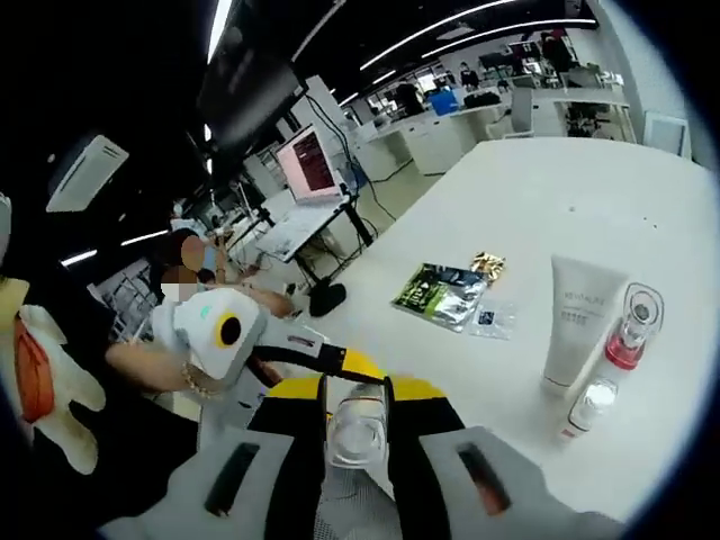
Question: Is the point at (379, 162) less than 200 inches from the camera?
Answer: Yes.

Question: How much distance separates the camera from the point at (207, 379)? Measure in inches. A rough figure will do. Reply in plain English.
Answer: The camera sees the point at (207, 379) at a depth of 7 inches.

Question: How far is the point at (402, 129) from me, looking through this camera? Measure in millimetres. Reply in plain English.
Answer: The point at (402, 129) lies at roughly 2623 millimetres from the camera.

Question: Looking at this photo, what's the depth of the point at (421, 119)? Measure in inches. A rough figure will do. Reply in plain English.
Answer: The distance from the camera to the point at (421, 119) is 97 inches.

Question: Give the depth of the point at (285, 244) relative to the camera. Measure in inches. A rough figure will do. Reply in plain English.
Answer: The point at (285, 244) sits 26 inches from the camera.

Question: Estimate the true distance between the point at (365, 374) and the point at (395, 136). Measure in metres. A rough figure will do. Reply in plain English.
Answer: The distance of the point at (365, 374) from the point at (395, 136) is about 3.89 metres.

